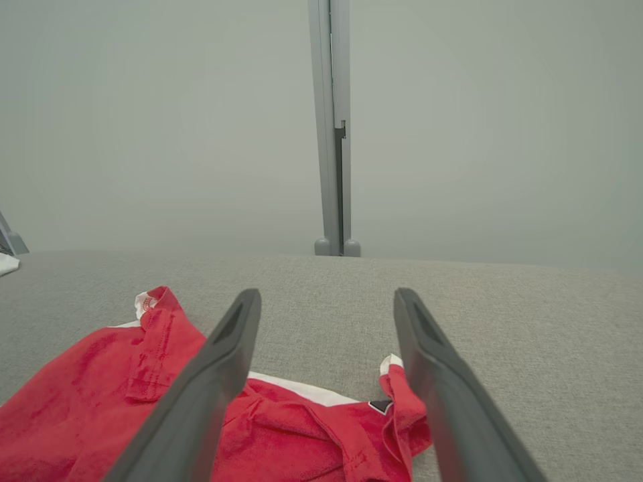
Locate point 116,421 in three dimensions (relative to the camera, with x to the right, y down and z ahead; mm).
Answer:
(-132, 116, 200)

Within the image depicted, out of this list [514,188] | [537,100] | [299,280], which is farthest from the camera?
[514,188]

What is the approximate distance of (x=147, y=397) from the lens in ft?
0.740

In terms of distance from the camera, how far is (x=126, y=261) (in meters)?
0.499

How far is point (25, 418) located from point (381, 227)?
67.6 centimetres

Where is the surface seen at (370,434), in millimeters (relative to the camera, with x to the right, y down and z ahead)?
(28, 112, 182)

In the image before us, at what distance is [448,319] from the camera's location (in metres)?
0.325

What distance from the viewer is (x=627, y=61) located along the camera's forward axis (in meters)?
0.545

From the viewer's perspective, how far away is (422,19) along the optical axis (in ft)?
1.907

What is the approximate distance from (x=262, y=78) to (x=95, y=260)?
1.495 ft

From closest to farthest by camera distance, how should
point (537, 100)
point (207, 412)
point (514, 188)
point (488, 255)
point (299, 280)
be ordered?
point (207, 412)
point (299, 280)
point (537, 100)
point (514, 188)
point (488, 255)

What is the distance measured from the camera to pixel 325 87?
667 mm

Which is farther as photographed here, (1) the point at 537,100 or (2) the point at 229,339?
(1) the point at 537,100

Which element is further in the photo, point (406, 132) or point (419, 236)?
point (419, 236)

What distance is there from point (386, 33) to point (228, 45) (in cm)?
29.9

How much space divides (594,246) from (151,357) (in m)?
0.838

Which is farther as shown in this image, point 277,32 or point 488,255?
point 488,255

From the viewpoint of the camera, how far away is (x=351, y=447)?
0.569ft

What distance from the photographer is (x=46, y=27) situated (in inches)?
27.78

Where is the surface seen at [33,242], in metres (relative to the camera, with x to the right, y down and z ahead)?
(-0.891, 0.002, 1.004)

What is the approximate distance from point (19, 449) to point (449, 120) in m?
0.715

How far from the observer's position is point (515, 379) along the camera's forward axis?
0.256 m
